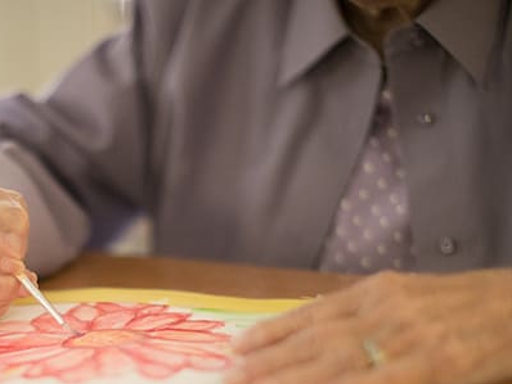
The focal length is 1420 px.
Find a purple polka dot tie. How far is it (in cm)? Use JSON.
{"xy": [373, 207], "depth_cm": 121.3}
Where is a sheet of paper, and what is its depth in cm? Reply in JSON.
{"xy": [58, 366], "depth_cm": 86.5}
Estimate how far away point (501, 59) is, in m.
1.15
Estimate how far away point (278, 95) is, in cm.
128.1
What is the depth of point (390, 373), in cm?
79.4
